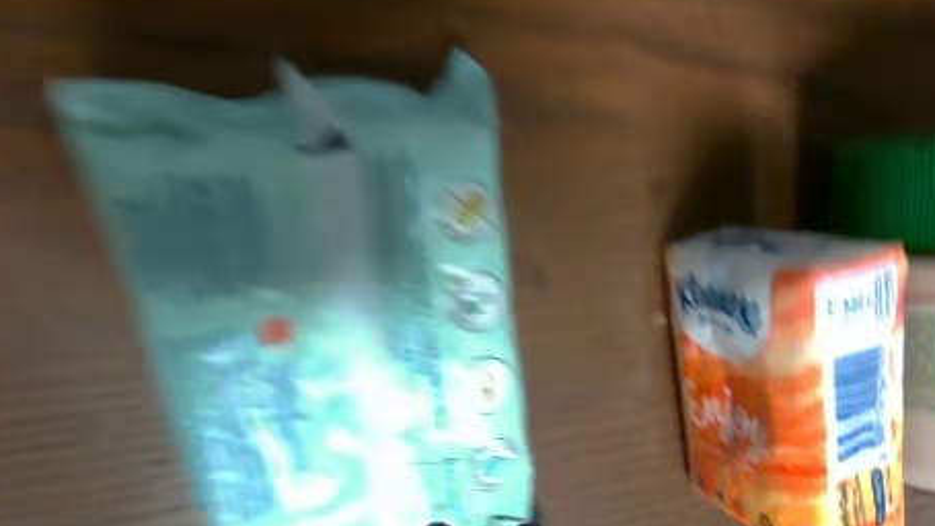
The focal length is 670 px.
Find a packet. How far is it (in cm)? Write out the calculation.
Pixel: (298, 206)
Endpoints: (157, 376), (509, 278)
Span in pixels = sqrt((509 - 157)**2 + (376 - 278)**2) = 365 px
Physical span ~ 7.1 cm
Depth = focal length * physical span / span in pixels = 670 * 7.1 / 365 = 13.0 cm
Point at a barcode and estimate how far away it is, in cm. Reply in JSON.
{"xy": [862, 383], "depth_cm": 14.1}
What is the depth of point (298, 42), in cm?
14.2
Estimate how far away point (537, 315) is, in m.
0.172
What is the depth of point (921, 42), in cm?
19.1
